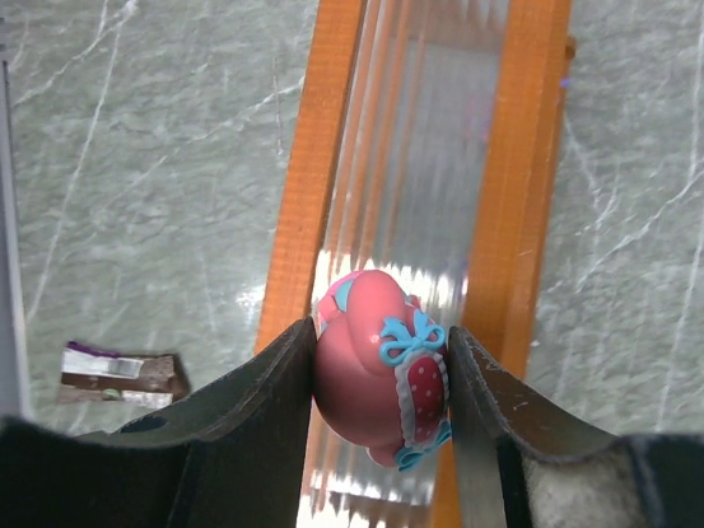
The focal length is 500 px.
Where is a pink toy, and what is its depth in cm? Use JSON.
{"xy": [380, 379], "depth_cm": 13.4}
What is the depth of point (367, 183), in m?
0.22
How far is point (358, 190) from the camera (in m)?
0.22
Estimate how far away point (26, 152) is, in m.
0.51
